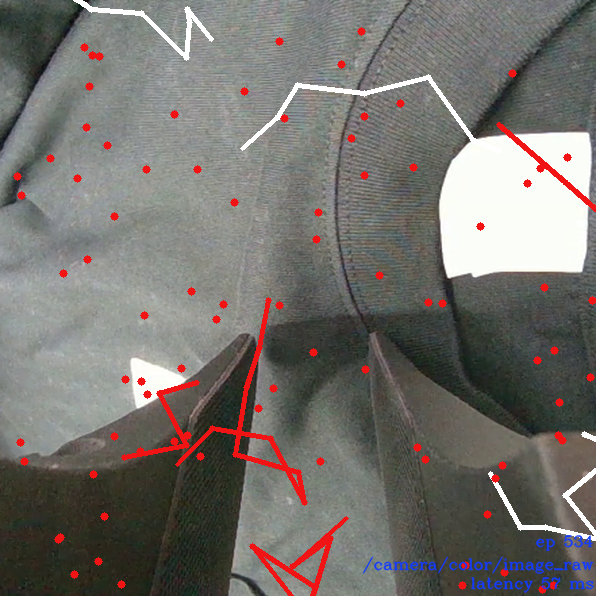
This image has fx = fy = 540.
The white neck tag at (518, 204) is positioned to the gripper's right.
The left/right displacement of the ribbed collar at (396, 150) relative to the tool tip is 2.0 cm right.
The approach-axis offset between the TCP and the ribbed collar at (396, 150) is 2.0 cm.
